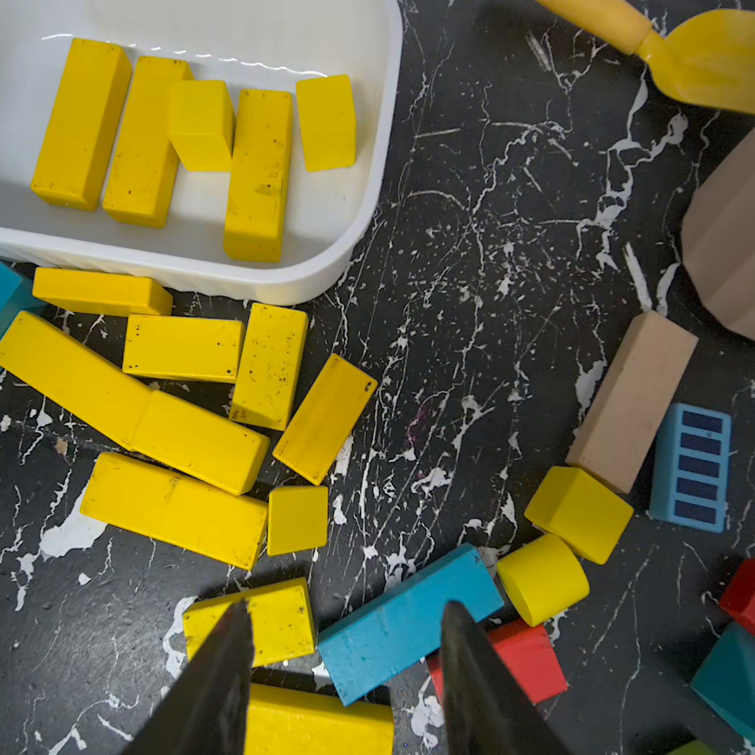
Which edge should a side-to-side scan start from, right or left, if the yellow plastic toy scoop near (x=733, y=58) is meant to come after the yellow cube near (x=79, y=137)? left
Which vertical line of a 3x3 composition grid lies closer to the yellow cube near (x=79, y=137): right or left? left
